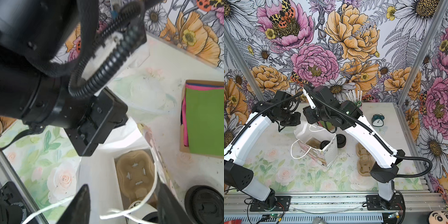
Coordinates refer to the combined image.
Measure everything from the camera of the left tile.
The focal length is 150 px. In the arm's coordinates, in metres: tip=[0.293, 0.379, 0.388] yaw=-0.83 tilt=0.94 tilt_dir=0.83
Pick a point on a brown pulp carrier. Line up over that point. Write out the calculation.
Brown pulp carrier: pixel (134, 173)
Spot straight below the gripper: (139, 188)
Offset right in the image: about -0.014 m
Offset up in the image: about 0.035 m
Image right, in the arm's axes = (cos(yaw), sin(yaw)) = (cos(-0.83), sin(-0.83)) = (0.675, -0.738)
Image up, in the arm's axes = (-sin(yaw), cos(yaw)) = (0.738, 0.675)
Move = offset right * image right + offset up * image up = -0.014 * (0.675, -0.738) + 0.035 * (0.738, 0.675) = (0.016, 0.034) m
Goal = tip + move = (0.293, 0.379) + (0.016, 0.034) = (0.309, 0.413) m
Length of the move = sqrt(0.016^2 + 0.034^2) = 0.038 m
Already lined up (within 0.02 m)? 0.038 >= 0.02, so no
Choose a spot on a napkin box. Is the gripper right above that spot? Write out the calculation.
Napkin box: pixel (223, 121)
Spot straight below the gripper: (139, 188)
Offset right in the image: about 0.248 m
Offset up in the image: about 0.155 m
Image right, in the arm's axes = (cos(yaw), sin(yaw)) = (cos(-0.83), sin(-0.83)) = (0.675, -0.738)
Image up, in the arm's axes = (-sin(yaw), cos(yaw)) = (0.738, 0.675)
Move = offset right * image right + offset up * image up = 0.248 * (0.675, -0.738) + 0.155 * (0.738, 0.675) = (0.282, -0.078) m
Goal = tip + move = (0.293, 0.379) + (0.282, -0.078) = (0.575, 0.301) m
Length of the move = sqrt(0.282^2 + (-0.078)^2) = 0.293 m
Lined up (within 0.02 m)? 0.293 >= 0.02, so no
